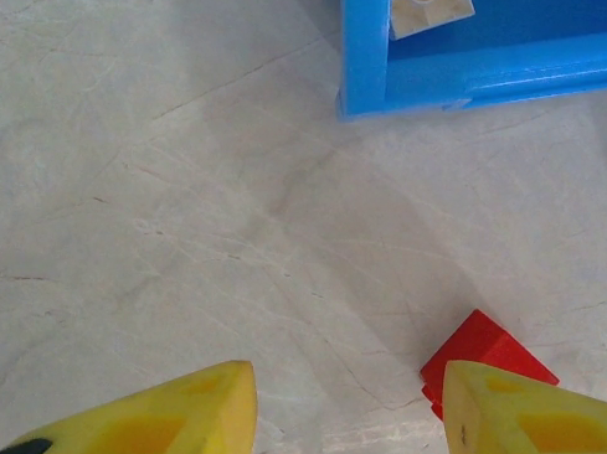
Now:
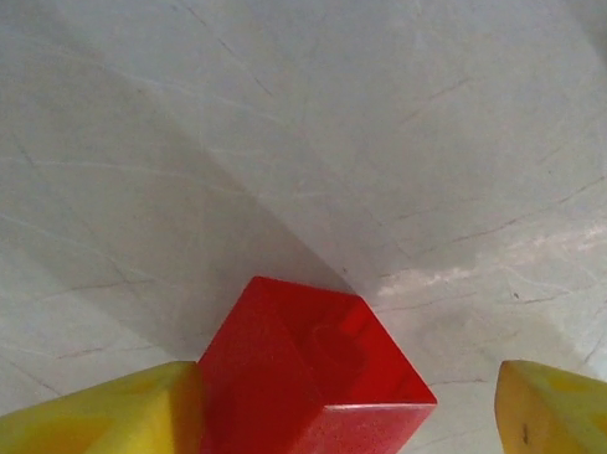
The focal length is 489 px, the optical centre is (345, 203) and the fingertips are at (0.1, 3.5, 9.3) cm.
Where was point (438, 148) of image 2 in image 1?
[570, 260]
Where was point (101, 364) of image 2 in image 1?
[382, 360]
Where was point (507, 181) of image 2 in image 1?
[601, 281]
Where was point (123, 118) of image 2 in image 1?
[430, 230]
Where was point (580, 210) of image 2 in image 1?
out of view
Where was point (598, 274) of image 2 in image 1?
out of view
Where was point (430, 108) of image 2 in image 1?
[568, 241]
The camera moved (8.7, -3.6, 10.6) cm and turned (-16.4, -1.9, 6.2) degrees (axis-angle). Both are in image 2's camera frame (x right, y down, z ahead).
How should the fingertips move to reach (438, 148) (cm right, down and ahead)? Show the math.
Match in image 1: (570, 260)
Lens distortion: small
Without the rotation = (570, 260) rotated by (16.4, 1.9, -6.2) degrees = (591, 92)
Shift in x = 591 - 438 = 153 px
Pixels from centre = 591 - 345 = 246 px
Depth = (focal length × move right - pixels from centre × move ahead) / shift = (489 × 8.7 - 246 × 10.6) / 153 = (4254.3 - 2607.6) / 153 = 1646.7 / 153 = 10.8 cm
Right of the camera = (x - centre x) × depth / focal length = (438 - 345) × 10.8 / 489 = 2.1 cm
Down from the camera = (y - centre y) × depth / focal length = (148 - 203) × 10.8 / 489 = -1.2 cm
From the fingertips = (right, down, depth) - fingertips = (2.1, -1.2, 10.8) - (0.1, 3.5, 9.3) = (2.0, -4.7, 1.5) cm
Between the fingers? no
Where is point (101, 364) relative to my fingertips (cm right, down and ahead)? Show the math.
Match in image 1: (382, 360)
Lens distortion: small
Without the rotation = (382, 360) rotated by (16.4, 1.9, -6.2) degrees = (405, 210)
Shift in x = 405 - 101 = 304 px
Pixels from centre = 405 - 345 = 60 px
Depth = (focal length × move right - pixels from centre × move ahead) / shift = (489 × 8.7 - 60 × 10.6) / 304 = (4254.3 - 636) / 304 = 3618.3 / 304 = 11.9 cm
Right of the camera = (x - centre x) × depth / focal length = (101 - 345) × 11.9 / 489 = -5.9 cm
Down from the camera = (y - centre y) × depth / focal length = (364 - 203) × 11.9 / 489 = 3.9 cm
From the fingertips = (right, down, depth) - fingertips = (-5.9, 3.9, 11.9) - (0.1, 3.5, 9.3) = (-6.0, 0.4, 2.6) cm
Between the fingers? no
